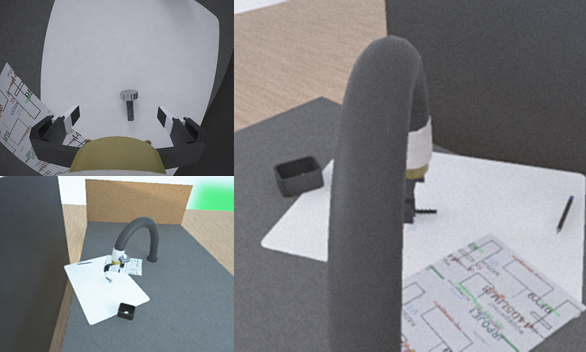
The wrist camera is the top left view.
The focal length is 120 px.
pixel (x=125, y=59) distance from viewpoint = 18.9 cm.
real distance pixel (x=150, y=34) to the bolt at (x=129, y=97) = 11.5 cm.
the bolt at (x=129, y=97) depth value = 17.5 cm.
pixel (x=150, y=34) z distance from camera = 18.6 cm.
